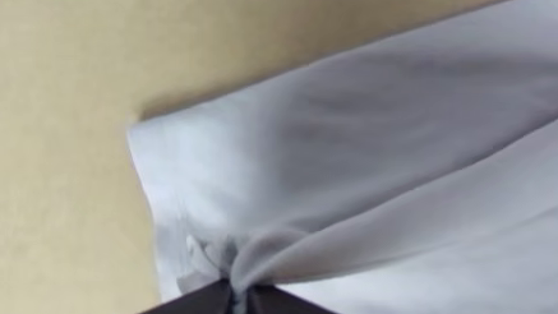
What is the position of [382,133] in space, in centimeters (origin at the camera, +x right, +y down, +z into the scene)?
(5.7, -1.3, 23.7)

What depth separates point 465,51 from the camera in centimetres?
25.3

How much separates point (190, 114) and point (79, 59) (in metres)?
0.082

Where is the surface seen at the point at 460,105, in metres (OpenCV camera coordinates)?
(0.107, -0.031, 0.245)

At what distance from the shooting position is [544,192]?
0.801 feet

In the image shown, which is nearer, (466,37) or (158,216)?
(158,216)

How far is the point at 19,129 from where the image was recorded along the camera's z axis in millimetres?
235

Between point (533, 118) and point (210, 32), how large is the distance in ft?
0.679

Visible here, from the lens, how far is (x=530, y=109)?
247 millimetres

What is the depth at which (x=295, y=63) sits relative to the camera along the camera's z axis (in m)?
0.250

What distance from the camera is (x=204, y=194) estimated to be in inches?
8.89

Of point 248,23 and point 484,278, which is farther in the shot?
point 248,23

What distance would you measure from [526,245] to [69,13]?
1.058 ft

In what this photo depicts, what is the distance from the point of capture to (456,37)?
0.256 meters

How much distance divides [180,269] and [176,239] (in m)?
0.016

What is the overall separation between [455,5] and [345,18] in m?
0.079

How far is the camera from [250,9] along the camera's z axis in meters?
0.257

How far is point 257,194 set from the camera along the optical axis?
22.6 centimetres

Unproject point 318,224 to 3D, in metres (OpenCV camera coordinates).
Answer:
(0.020, 0.033, 0.219)

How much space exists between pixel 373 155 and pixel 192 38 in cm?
12.3
